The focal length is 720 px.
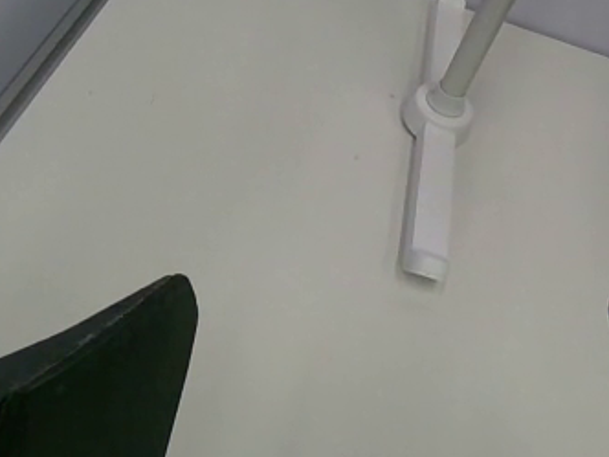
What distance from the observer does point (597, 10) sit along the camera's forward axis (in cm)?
73.3

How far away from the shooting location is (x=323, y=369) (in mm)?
475

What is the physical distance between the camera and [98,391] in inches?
4.43

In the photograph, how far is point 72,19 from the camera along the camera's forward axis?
67.5 centimetres

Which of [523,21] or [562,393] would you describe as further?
[523,21]

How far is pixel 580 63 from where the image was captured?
751 mm

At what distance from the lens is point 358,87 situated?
654 mm

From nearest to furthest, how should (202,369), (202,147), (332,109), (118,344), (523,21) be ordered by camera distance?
(118,344)
(202,369)
(202,147)
(332,109)
(523,21)

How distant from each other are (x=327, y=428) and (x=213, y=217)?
17.6cm

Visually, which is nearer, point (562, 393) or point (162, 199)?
point (562, 393)

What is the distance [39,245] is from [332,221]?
20.2 cm

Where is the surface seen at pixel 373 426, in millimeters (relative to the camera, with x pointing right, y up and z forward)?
(44, -126, 456)

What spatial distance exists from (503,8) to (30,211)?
0.370 m

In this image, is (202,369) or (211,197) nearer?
(202,369)

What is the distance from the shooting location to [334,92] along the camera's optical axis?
25.32 inches

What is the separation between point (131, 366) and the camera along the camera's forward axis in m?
0.125

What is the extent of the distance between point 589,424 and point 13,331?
1.243ft

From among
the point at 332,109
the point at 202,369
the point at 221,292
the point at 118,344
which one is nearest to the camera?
the point at 118,344

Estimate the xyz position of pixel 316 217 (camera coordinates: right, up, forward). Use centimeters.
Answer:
(1.0, 0.9, 55.1)

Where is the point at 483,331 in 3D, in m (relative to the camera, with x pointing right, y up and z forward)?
(0.131, -0.076, 0.514)

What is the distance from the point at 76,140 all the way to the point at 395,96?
0.274 metres

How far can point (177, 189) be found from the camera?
1.790ft

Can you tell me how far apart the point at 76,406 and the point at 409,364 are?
0.402 m
